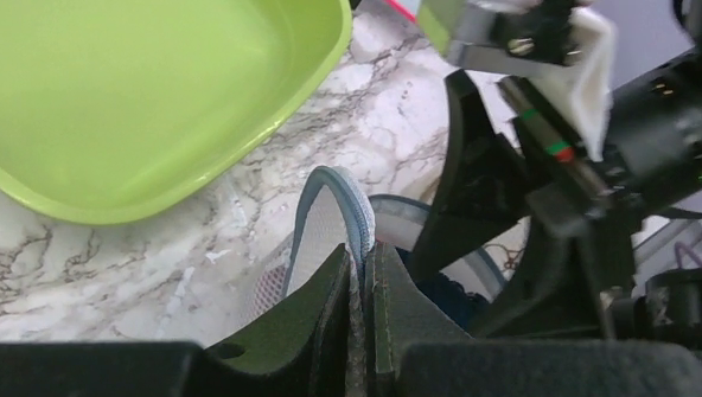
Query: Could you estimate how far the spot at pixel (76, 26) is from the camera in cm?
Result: around 36.7 cm
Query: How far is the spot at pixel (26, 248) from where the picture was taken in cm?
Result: around 32.0 cm
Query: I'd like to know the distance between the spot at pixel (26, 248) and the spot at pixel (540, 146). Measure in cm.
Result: around 30.0 cm
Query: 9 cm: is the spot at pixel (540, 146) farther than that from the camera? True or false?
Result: true
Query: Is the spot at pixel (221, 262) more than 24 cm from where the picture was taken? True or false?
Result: true
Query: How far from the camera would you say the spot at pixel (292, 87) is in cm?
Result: around 38.2 cm
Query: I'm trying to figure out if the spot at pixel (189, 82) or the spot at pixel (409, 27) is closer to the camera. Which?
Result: the spot at pixel (189, 82)
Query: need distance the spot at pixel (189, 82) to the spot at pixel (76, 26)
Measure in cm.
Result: around 8.1 cm
